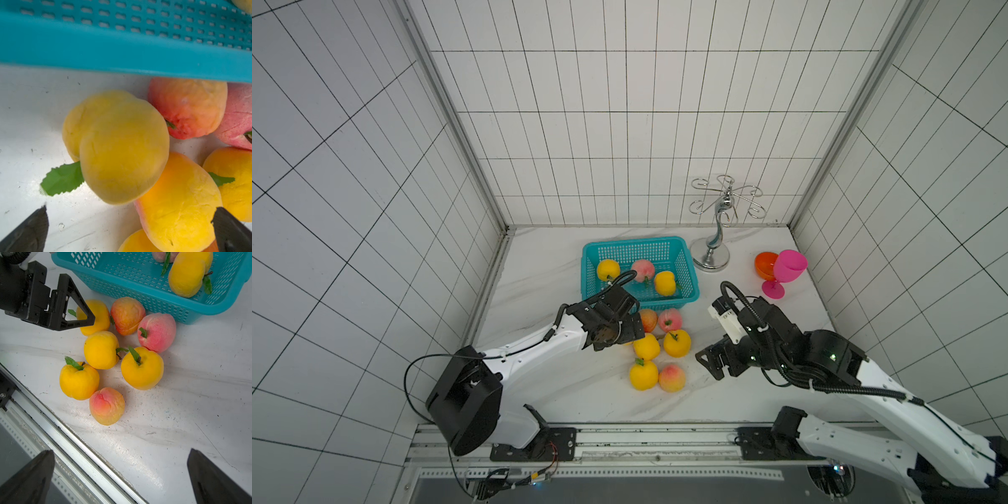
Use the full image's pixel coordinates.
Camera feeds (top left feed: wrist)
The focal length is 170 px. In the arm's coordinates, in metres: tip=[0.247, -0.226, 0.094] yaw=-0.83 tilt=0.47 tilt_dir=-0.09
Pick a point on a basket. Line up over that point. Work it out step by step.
Basket: at (61, 46)
Spot straight below the gripper: (122, 208)
Offset right in the picture ≈ -0.030 m
Offset up in the picture ≈ 0.077 m
Picture right, in the arm's axes = (cos(yaw), sin(yaw)) = (cos(-0.83), sin(-0.83)) = (0.675, -0.738)
Picture up, in the arm's axes = (-sin(yaw), cos(yaw)) = (0.738, 0.675)
Move = offset right × picture right + offset up × picture up = -0.030 × (0.675, -0.738) + 0.077 × (0.738, 0.675) = (0.037, 0.074) m
New position = tip + move = (0.247, -0.226) + (0.037, 0.074) = (0.284, -0.152) m
Length of the move = √(0.037² + 0.074²) = 0.083 m
Lined up to begin with (within 0.02 m)? 0.083 ≥ 0.02, so no
